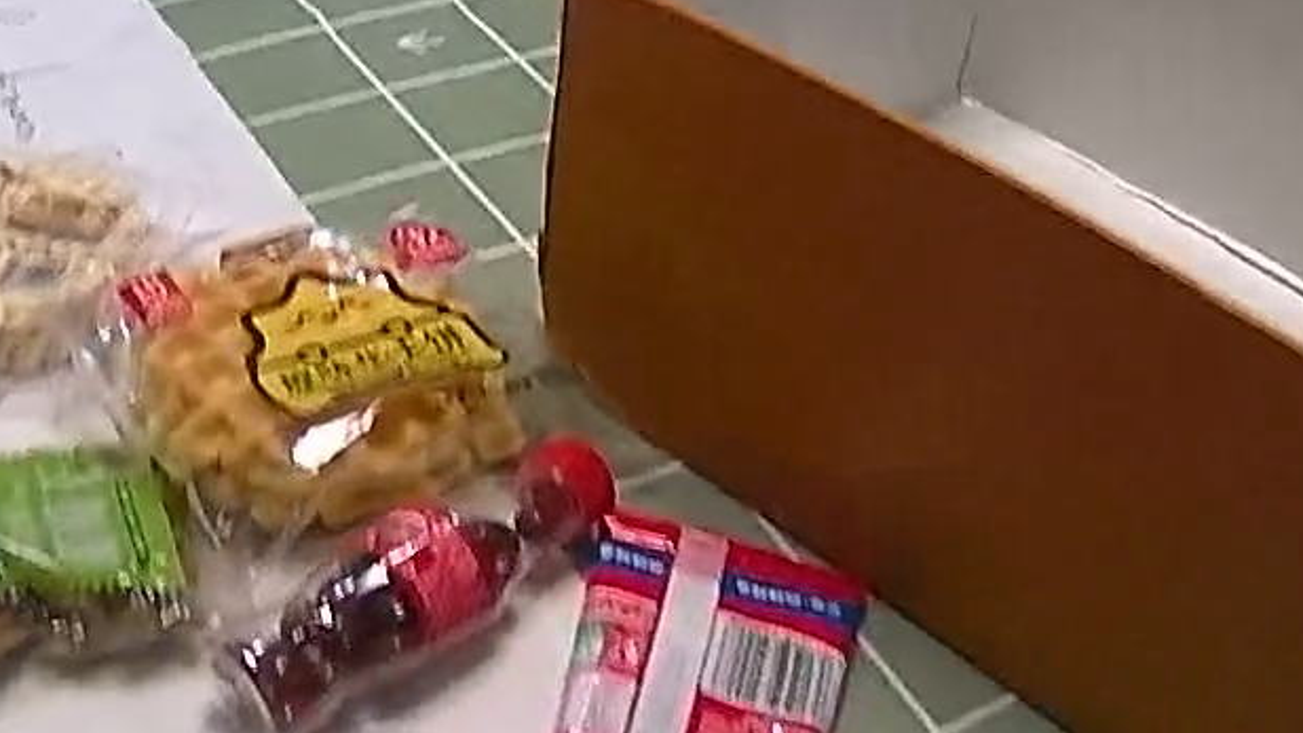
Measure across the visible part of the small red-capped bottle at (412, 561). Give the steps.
Actual span ≈ 3.1 cm
Opposite edges: (386, 513), (459, 645)
Span in the image = sqrt((459 - 386)^2 + (645 - 513)^2) = 151 px
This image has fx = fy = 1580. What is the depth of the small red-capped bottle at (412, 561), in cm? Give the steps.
Distance from the camera = focal length * actual span / span in the image = 1580 * 3.1 / 151 = 32.4 cm
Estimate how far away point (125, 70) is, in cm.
50.5
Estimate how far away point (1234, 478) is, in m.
0.266
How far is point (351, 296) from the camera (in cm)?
37.8
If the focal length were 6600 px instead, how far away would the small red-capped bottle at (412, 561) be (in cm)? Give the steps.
Distance from the camera = focal length * actual span / span in the image = 6600 * 3.1 / 151 = 135.5 cm
